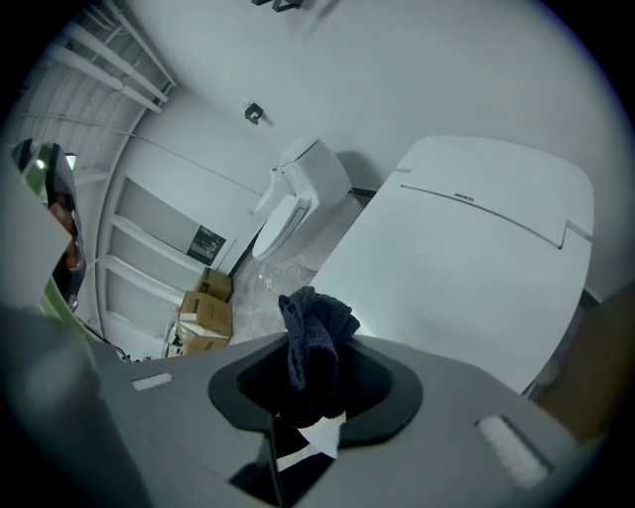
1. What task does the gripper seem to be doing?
It seems to be wiping down a toilet with a dark cloth.
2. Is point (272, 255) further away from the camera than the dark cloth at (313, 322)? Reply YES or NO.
YES.
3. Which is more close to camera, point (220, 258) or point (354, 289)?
Point (354, 289).
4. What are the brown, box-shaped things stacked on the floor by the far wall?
Cardboard boxes
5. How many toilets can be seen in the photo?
There are two toilets.
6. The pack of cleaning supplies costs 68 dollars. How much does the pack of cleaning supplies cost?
68 dollars
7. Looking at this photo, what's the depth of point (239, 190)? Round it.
2.1 metres.
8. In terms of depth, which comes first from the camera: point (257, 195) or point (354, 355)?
Point (354, 355).
